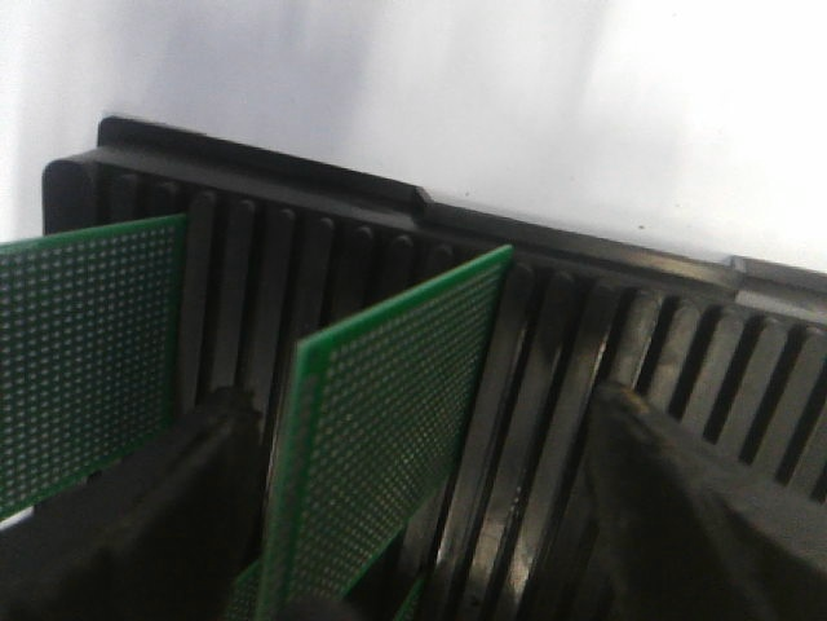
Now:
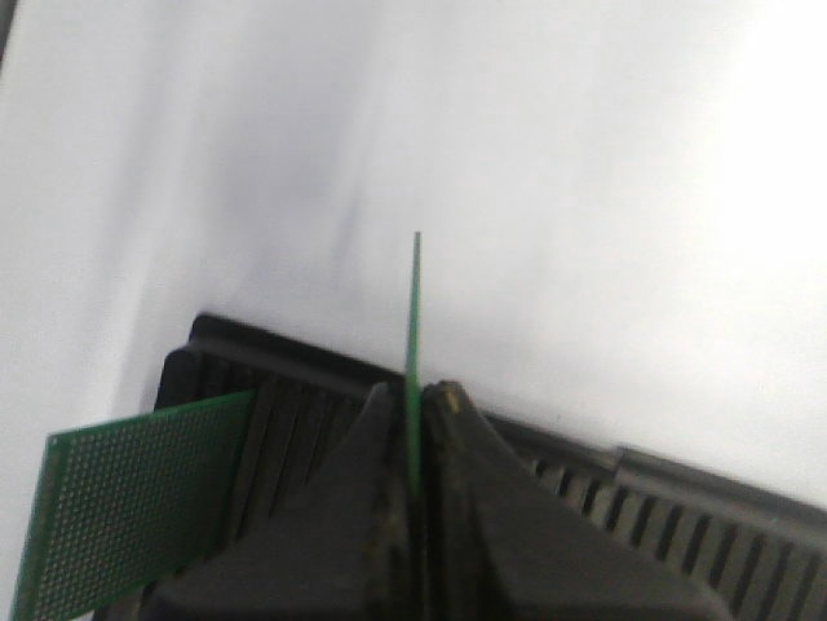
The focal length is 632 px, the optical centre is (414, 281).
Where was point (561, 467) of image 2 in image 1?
[658, 294]
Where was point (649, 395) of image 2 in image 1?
[778, 179]
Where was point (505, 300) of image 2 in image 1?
[557, 54]
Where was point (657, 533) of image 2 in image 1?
[807, 374]
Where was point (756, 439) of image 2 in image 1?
out of view
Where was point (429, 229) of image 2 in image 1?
out of view
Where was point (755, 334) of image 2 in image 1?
out of view
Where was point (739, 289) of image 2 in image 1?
out of view
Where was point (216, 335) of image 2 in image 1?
[132, 144]
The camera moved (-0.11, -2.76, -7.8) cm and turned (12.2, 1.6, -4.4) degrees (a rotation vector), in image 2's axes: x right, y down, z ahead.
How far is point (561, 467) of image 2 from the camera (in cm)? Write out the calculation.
Same point in image 1: (658, 294)
Lens distortion: small
With the camera's turn undone = (658, 294) rotated by (-12.2, -1.6, 4.4) degrees = (638, 449)
Disparity in x = 638 − 561 = 77 px
Pixels from centre = 638 − 414 = 224 px
Depth = (focal length × move right − pixels from centre × move ahead) ÷ disparity = (632 × (-0.11) − 224 × (-7.8)) ÷ 77 = (-69.52 − (-1747.2)) ÷ 77 = 1677.68 ÷ 77 = 21.8 cm
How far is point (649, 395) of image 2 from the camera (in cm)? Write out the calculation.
Same point in image 1: (778, 179)
Lens distortion: small
With the camera's turn undone = (778, 179) rotated by (-12.2, -1.6, 4.4) degrees = (754, 342)
Disparity in x = 754 − 649 = 105 px
Pixels from centre = 754 − 414 = 340 px
Depth = (focal length × move right − pixels from centre × move ahead) ÷ disparity = (632 × (-0.11) − 340 × (-7.8)) ÷ 105 = (-69.52 − (-2652)) ÷ 105 = 2582.48 ÷ 105 = 24.6 cm
